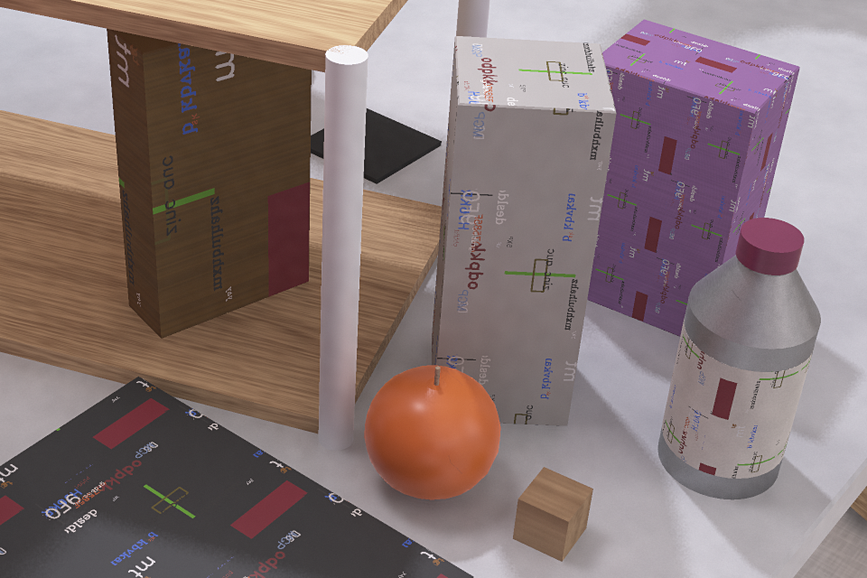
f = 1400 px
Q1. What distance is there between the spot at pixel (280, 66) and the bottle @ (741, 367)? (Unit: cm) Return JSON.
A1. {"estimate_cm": 28.4}

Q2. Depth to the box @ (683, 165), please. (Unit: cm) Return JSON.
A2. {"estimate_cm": 77.4}

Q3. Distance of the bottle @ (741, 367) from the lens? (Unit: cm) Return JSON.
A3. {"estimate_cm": 67.4}

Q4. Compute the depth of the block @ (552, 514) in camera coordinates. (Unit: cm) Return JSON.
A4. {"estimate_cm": 66.8}

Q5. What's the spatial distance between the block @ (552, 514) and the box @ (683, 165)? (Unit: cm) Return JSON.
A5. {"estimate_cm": 22.1}

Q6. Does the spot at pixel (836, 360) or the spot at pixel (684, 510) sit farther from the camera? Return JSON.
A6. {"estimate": "spot at pixel (836, 360)"}

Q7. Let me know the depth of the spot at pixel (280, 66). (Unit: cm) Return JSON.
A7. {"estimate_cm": 73.9}

